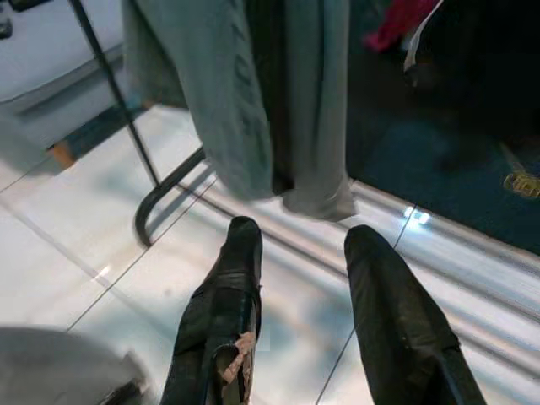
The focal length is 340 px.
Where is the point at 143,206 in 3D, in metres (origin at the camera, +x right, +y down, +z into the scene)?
(-0.298, 0.015, 0.790)

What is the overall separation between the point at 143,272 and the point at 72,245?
228mm

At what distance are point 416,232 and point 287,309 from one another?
373 millimetres

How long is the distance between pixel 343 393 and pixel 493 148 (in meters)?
0.782

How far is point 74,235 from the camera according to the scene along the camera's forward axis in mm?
911

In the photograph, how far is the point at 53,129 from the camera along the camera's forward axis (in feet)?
2.914

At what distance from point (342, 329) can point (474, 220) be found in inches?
17.06

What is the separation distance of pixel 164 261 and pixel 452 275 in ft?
2.229

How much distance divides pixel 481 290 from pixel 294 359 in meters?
0.429

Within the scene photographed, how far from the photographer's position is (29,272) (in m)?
0.854

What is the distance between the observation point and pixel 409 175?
924 millimetres

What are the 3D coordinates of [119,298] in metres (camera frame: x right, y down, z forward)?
(-0.356, 0.231, 0.795)

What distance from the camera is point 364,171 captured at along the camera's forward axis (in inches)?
37.25

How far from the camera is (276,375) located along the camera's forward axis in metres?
0.674

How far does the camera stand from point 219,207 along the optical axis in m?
0.928

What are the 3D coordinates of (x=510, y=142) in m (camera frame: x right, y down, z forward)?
(0.688, -0.167, 0.972)

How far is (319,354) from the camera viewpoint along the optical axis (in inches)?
27.20

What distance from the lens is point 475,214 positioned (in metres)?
0.843
